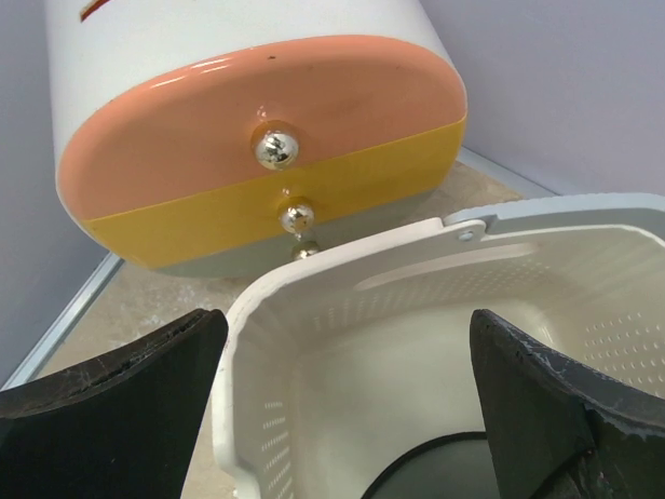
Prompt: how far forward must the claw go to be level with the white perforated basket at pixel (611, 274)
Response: 10 centimeters

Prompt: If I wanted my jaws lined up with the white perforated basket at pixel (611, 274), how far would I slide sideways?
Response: 16 centimeters to the right

